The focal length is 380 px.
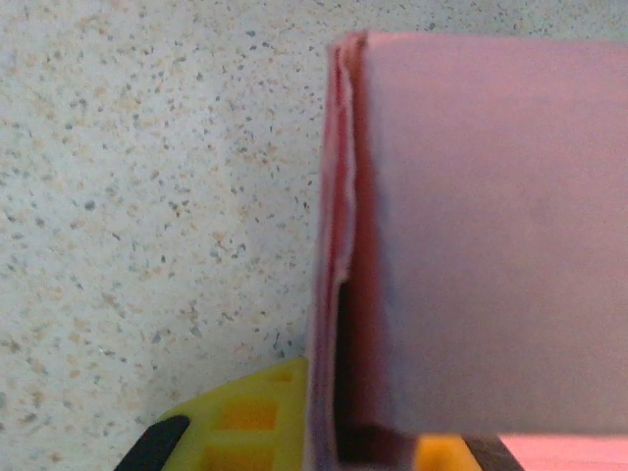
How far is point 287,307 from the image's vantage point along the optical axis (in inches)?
5.33

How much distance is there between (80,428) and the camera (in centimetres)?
10.7

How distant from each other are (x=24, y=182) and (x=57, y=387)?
69 mm

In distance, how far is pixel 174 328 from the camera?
123mm

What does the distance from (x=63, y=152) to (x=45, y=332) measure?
6.4cm

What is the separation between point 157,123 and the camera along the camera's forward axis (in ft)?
0.49

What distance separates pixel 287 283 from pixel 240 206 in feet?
0.11

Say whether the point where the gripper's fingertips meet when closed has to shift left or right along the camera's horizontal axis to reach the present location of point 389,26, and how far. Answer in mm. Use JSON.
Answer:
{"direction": "right", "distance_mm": 40}

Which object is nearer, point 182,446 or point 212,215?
point 182,446

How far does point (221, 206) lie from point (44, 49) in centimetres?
9.6

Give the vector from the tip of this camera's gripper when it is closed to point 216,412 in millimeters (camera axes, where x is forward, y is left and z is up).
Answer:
(-29, 18, 4)

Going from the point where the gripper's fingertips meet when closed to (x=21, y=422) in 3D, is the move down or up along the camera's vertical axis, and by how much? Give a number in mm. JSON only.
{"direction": "down", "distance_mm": 17}

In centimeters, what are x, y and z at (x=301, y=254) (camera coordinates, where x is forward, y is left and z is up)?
(14.4, 0.5, -0.7)

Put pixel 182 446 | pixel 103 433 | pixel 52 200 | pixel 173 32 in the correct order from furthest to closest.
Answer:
pixel 173 32 > pixel 52 200 > pixel 103 433 > pixel 182 446

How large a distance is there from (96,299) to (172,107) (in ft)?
0.27

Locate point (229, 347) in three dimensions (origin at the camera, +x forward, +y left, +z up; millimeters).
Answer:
(125, 28, -37)

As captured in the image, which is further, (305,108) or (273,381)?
(305,108)

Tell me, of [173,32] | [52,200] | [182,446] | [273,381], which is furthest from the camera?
[173,32]

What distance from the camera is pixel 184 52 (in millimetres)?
167

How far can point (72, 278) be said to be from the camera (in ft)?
0.40

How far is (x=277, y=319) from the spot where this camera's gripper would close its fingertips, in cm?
4.2

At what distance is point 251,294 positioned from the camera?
5.27 inches

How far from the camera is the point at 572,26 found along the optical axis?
0.861 ft

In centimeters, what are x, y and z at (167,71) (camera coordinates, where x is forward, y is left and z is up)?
(16.1, 6.2, 6.9)

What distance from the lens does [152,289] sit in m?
0.13

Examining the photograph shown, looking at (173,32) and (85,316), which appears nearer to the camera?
(85,316)

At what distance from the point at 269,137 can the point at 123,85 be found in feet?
0.20
